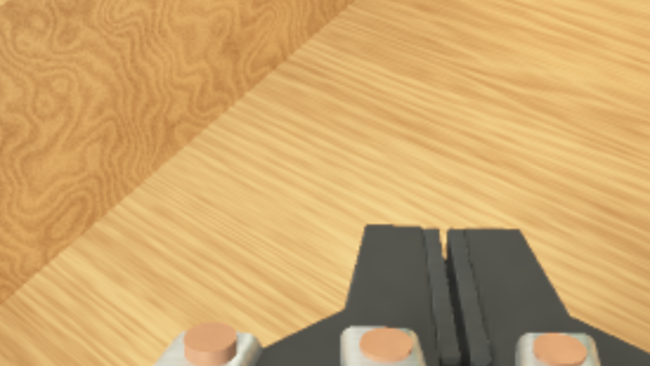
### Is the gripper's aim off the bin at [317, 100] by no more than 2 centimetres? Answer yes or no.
no

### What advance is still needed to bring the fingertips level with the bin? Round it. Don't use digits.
sixteen centimetres

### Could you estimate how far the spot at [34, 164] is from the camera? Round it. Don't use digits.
twenty-one centimetres

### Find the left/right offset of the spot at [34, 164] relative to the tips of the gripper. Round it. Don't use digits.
nine centimetres left

